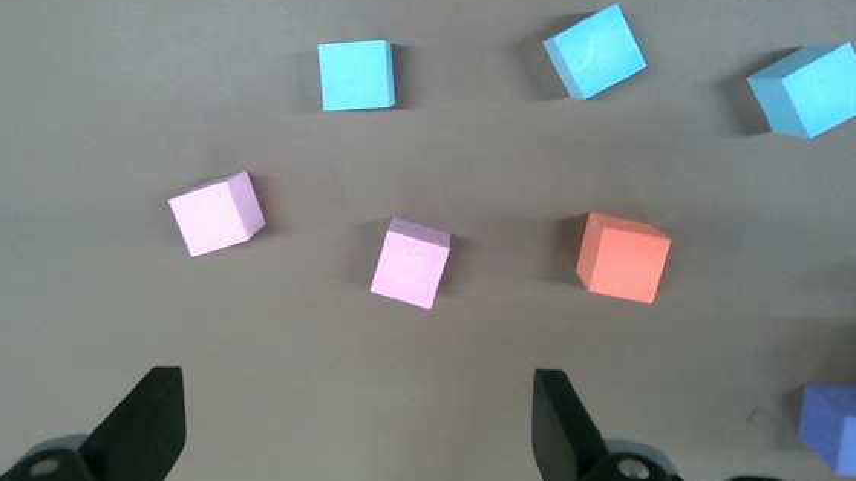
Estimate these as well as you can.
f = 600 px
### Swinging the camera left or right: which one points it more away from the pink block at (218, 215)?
right

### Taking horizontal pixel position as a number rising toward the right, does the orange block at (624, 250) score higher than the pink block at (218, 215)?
yes

